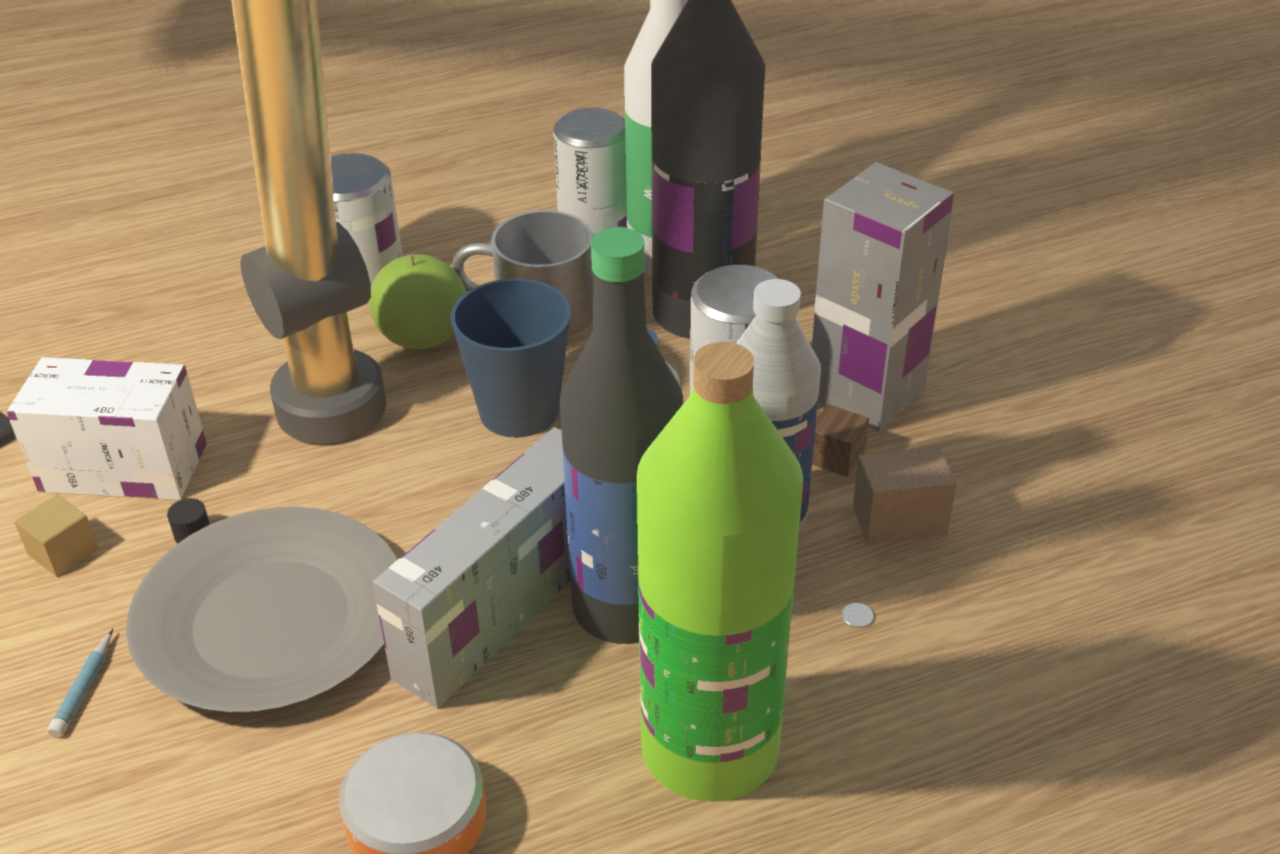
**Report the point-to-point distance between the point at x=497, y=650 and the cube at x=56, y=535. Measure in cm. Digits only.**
32.5

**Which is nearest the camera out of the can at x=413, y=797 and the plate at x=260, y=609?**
can

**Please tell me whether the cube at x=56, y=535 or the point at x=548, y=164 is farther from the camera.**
point at x=548, y=164

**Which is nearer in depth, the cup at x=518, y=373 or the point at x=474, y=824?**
point at x=474, y=824

